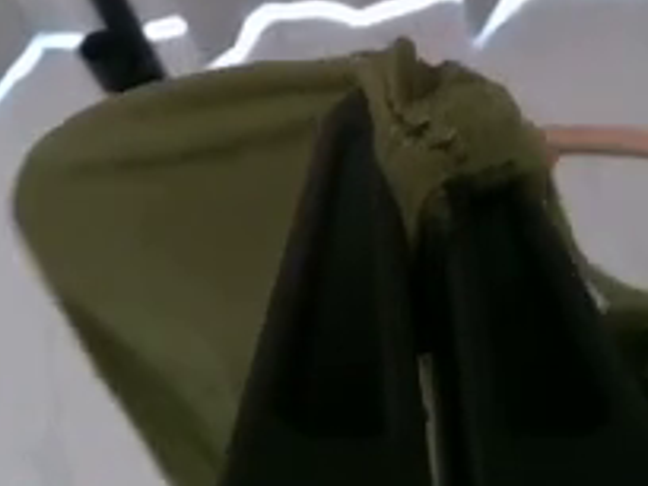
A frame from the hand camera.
Q1. Tell me the distance from the viewpoint to the surface at (68,27). (in m) Leave out the unit.
A1. 1.64

Q2. What is the Euclidean distance between the surface at (68,27) and the surface at (500,14), in m? Leave out the unit.
A2. 0.69

Q3. If you measured straight from the surface at (39,103) to the surface at (77,465) with a ruler, what would you get, in m? Leave out the unit.
A3. 0.59

Q4. What depth does the camera see the surface at (39,103) at, in m? Leave out the unit.
A4. 1.61

Q5. Need the closer of the surface at (173,39) and the surface at (77,465) to the camera.
A5. surface at (77,465)

